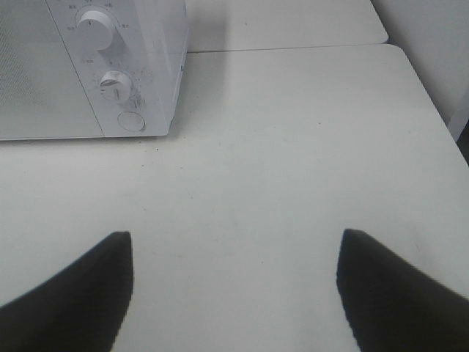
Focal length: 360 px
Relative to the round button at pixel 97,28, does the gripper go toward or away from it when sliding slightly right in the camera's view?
away from
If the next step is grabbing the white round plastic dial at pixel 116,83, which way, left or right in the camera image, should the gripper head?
left
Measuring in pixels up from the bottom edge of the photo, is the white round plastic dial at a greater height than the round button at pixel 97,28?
no
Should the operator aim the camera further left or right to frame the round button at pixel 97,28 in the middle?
left
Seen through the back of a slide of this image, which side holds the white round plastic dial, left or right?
right
